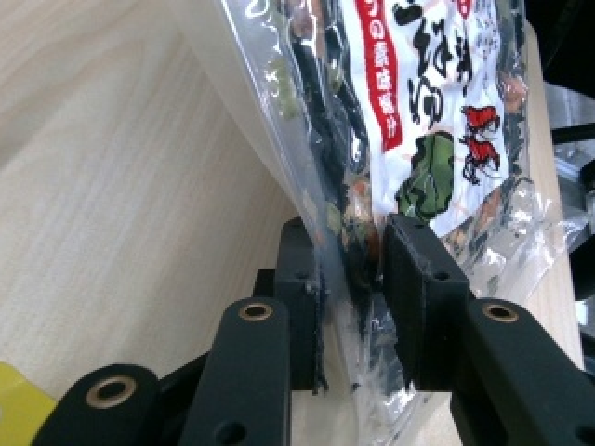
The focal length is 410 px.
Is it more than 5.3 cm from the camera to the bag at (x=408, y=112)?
Yes

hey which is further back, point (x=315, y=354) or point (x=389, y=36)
Point (x=389, y=36)

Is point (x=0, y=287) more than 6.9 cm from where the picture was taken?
Yes

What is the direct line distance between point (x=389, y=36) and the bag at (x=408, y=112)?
Approx. 2 cm

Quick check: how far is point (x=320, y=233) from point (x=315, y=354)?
Approx. 3 cm

